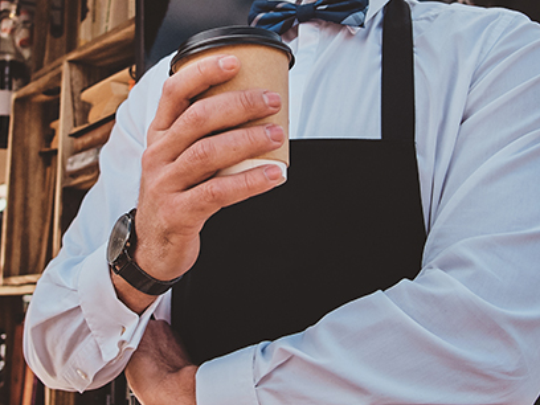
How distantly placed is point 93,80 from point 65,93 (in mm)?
134

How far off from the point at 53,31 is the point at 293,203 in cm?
211

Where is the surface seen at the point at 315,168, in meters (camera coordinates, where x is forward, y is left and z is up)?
(1.23, -0.07, 0.06)

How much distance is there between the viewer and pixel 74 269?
1305 millimetres

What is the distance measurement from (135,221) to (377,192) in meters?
0.41

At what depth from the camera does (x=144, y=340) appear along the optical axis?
1260 millimetres

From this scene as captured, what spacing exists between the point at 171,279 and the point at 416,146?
0.49 m

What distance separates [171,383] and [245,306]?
0.17 meters

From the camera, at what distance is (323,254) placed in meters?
1.21

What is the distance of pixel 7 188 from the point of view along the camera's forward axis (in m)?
3.04

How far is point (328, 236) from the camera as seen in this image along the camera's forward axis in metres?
1.21

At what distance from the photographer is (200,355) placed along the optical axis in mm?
1257

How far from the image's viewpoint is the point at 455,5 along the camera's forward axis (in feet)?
4.58

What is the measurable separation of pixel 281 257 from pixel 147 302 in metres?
0.24

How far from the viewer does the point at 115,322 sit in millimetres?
1153

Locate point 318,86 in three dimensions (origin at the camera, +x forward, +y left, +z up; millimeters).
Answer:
(1364, -90, 225)

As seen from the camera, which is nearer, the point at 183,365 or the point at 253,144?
the point at 253,144

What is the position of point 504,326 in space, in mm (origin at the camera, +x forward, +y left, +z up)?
(1051, -323, -166)

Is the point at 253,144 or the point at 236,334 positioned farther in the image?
the point at 236,334

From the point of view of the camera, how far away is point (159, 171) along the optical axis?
37.0 inches

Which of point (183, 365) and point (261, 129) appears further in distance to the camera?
point (183, 365)
